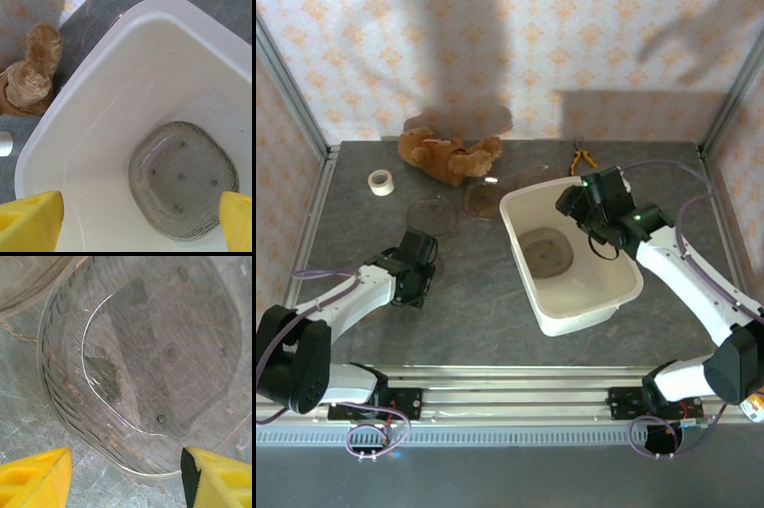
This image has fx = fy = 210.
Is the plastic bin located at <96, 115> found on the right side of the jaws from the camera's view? nope
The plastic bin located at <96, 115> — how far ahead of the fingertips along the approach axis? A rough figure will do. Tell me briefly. 129mm ahead.
